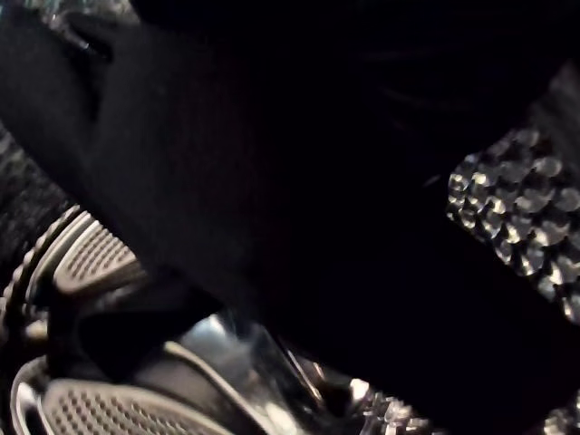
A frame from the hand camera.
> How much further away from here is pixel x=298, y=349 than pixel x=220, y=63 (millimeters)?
21
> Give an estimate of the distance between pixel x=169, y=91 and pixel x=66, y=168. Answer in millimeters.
35
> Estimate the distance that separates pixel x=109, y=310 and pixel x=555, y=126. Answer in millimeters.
179
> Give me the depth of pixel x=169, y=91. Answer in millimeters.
51
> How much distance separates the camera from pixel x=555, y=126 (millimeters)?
117
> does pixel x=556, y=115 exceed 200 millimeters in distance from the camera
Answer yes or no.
no
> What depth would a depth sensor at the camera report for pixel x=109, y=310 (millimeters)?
84
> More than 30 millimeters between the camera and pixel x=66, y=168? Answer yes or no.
yes
